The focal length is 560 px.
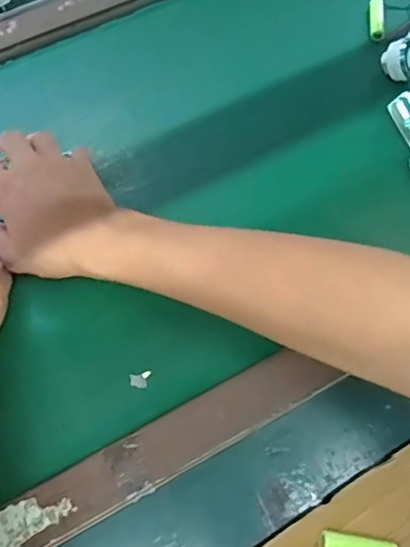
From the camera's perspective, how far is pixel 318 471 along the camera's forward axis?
1.308 ft

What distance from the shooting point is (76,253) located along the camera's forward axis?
0.387m

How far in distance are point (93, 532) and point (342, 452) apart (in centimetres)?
18.1

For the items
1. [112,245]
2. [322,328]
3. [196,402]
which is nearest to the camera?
[322,328]

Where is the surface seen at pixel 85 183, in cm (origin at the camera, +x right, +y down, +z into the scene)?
(-9.2, -7.0, 42.7)

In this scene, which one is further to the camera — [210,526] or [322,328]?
[210,526]

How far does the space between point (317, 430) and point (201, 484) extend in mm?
91

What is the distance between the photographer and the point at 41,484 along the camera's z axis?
401mm

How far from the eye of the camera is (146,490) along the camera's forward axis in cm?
39.6

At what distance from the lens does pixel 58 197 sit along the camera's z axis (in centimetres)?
40.5

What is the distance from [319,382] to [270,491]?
83 mm

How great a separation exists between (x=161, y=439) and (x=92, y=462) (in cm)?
5.1

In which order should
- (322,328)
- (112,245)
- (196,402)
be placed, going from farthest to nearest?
(196,402), (112,245), (322,328)

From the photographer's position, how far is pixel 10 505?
15.58 inches

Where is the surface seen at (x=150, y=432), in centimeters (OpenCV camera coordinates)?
(-3.9, 11.4, 40.8)

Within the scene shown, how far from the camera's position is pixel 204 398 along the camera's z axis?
41.5cm

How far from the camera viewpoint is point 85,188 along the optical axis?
42.2 cm

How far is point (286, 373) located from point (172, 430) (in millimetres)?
93

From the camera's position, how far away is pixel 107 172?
504 millimetres

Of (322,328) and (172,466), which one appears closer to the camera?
(322,328)

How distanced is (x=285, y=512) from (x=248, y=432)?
2.22 inches

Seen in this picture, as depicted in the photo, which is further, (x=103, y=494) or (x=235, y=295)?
(x=103, y=494)

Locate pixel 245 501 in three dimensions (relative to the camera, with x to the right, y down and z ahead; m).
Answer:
(0.028, 0.157, 0.395)
